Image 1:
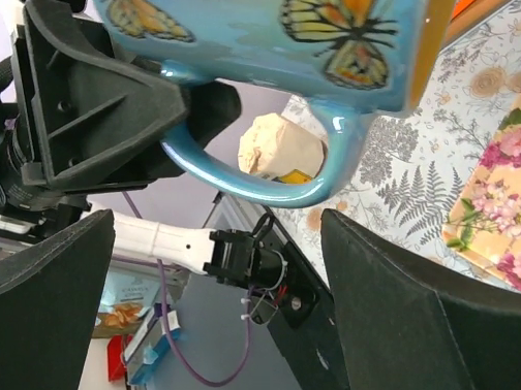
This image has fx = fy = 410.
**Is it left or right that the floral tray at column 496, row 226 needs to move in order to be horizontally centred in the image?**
left

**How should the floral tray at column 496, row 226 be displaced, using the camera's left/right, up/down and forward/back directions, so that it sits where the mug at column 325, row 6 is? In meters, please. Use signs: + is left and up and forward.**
0.258, 0.102, -0.315

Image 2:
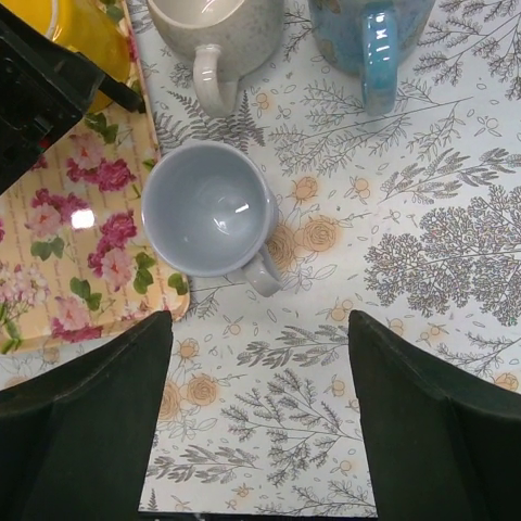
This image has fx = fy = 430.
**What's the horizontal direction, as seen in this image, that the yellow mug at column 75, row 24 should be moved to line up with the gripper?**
right

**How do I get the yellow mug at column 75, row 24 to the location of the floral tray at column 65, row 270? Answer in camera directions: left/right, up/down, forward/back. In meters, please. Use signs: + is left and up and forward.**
0.051, -0.173, 0.098

